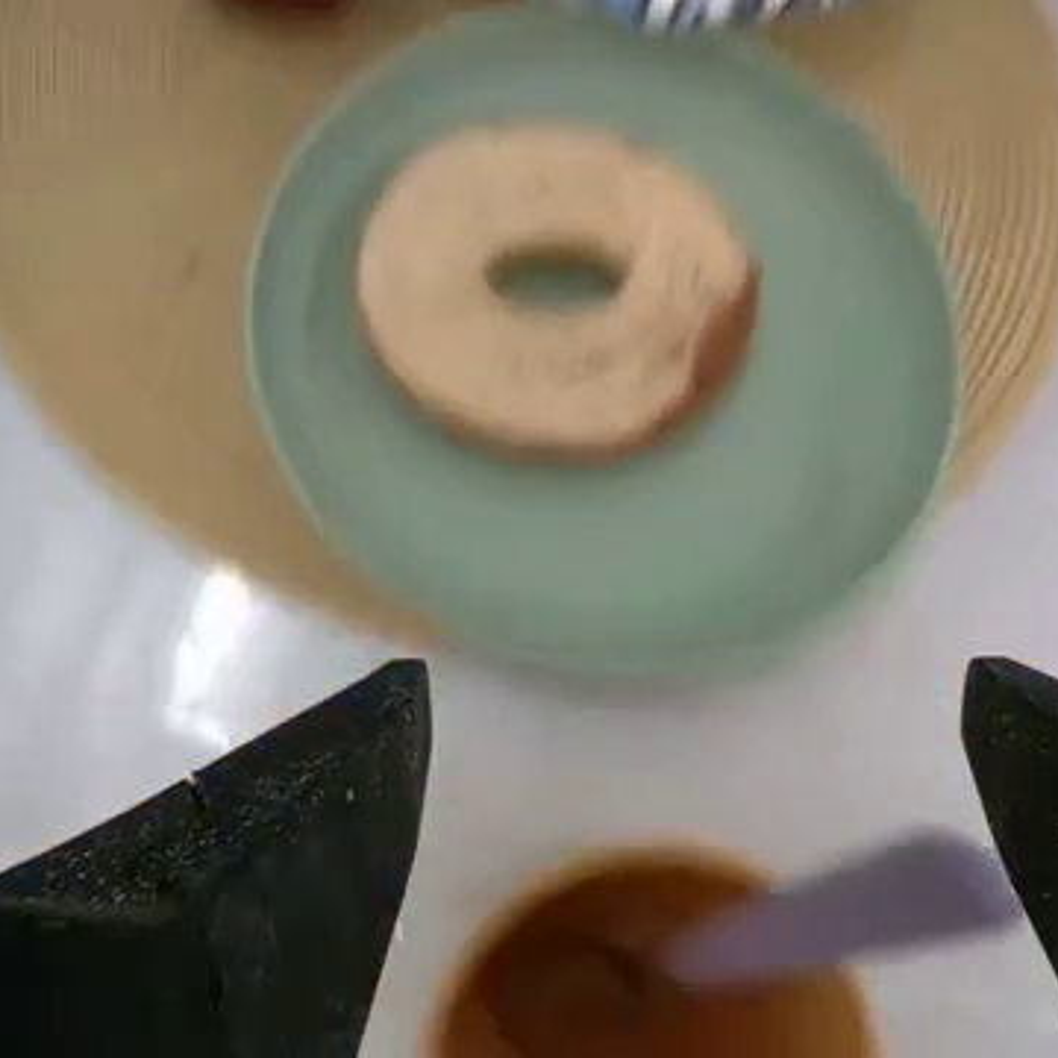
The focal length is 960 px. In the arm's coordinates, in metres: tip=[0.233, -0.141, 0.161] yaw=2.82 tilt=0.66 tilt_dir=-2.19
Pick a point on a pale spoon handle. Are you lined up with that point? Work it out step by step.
Pale spoon handle: pixel (844, 900)
Spot straight below the gripper: (517, 766)
Offset right in the image ≈ 0.035 m
Offset up in the image ≈ -0.025 m
Image right, in the arm's axes = (cos(yaw), sin(yaw)) = (cos(2.82), sin(2.82)) = (-0.949, 0.316)
Image up, in the arm's axes = (-sin(yaw), cos(yaw)) = (-0.316, -0.949)
Move = offset right × image right + offset up × image up = 0.035 × (-0.949, 0.316) + (-0.025) × (-0.316, -0.949) = (-0.025, 0.035) m
Target = tip + move = (0.233, -0.141) + (-0.025, 0.035) = (0.208, -0.106) m
Length of the move = √((-0.025)² + 0.035²) = 0.043 m
Lined up (within 0.02 m)? 0.043 ≥ 0.02, so no
